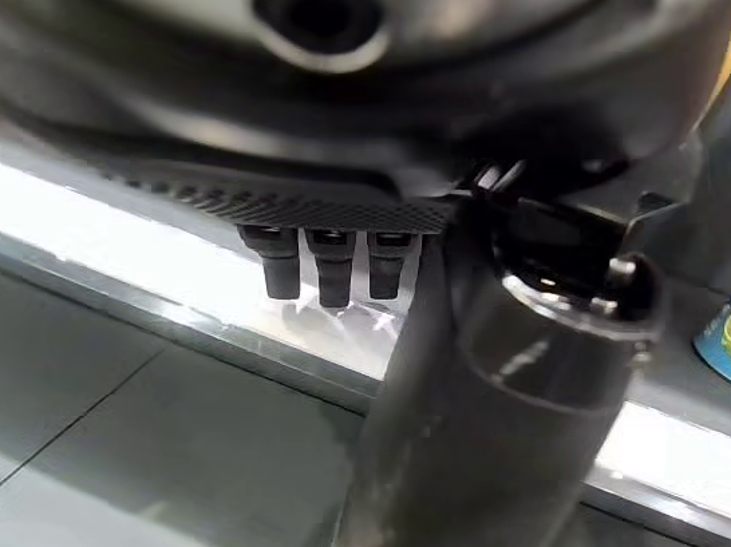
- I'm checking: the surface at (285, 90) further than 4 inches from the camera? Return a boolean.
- False
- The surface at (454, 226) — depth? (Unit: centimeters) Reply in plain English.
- From the viewpoint of this photo, the surface at (454, 226) is 6.4 centimeters away.
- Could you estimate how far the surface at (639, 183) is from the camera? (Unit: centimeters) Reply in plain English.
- The surface at (639, 183) sits 5.9 centimeters from the camera.
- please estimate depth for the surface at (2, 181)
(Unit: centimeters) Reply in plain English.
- Along the camera's viewing axis, the surface at (2, 181) is 17.9 centimeters out.
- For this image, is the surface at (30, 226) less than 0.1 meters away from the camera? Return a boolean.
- False
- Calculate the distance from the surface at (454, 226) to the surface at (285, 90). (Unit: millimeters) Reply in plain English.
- A string stretched from the surface at (454, 226) to the surface at (285, 90) would measure 30 millimeters.
